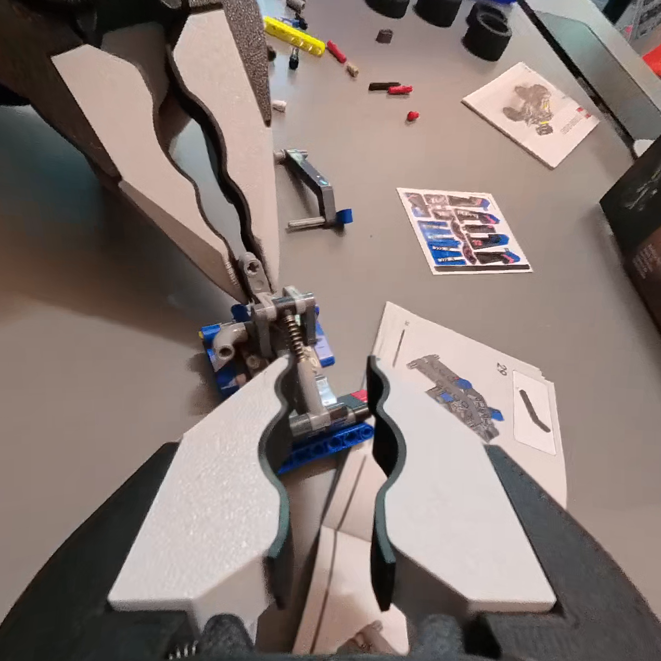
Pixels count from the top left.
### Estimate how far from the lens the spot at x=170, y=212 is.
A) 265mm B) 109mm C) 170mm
C) 170mm

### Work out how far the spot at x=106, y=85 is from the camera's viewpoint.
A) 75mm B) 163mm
B) 163mm

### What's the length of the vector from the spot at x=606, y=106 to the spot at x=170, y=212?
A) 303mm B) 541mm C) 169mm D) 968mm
B) 541mm

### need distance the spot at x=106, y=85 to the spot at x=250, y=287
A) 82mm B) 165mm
A) 82mm

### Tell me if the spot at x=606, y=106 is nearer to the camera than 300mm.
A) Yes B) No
B) No

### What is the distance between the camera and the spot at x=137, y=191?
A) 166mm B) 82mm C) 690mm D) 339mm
A) 166mm

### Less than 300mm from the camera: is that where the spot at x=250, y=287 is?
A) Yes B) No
A) Yes

